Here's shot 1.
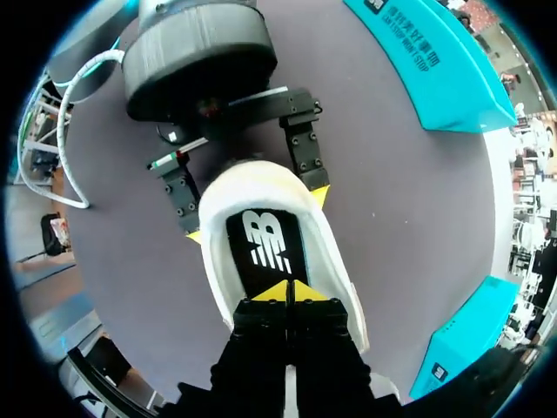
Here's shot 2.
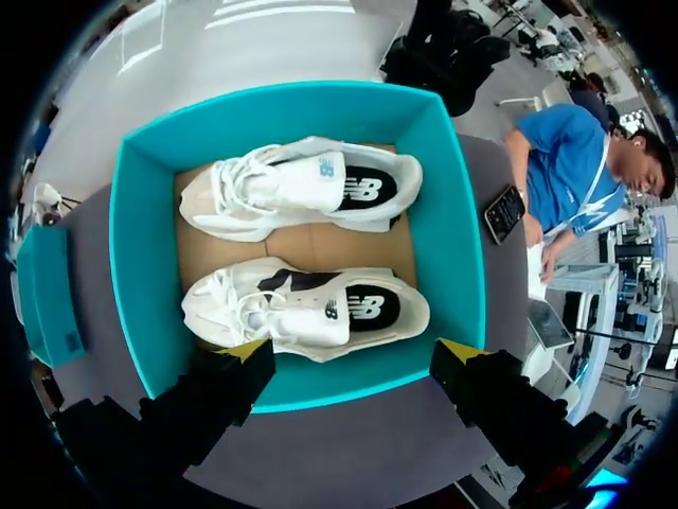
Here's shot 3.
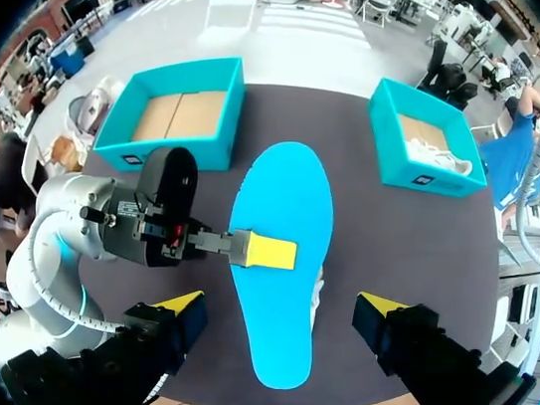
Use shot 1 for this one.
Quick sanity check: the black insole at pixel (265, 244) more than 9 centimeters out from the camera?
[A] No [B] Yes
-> B
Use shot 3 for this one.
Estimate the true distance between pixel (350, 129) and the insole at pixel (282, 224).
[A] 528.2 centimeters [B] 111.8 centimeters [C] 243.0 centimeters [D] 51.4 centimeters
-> D
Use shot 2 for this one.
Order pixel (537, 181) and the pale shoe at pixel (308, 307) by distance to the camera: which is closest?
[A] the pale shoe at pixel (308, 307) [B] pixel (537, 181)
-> A
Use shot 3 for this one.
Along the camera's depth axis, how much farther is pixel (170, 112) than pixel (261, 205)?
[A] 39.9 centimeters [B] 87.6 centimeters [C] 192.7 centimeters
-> A
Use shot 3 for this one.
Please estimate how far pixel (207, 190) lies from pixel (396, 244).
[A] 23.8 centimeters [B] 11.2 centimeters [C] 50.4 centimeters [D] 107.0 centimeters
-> C
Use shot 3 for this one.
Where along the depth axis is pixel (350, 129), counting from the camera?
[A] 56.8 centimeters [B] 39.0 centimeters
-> A
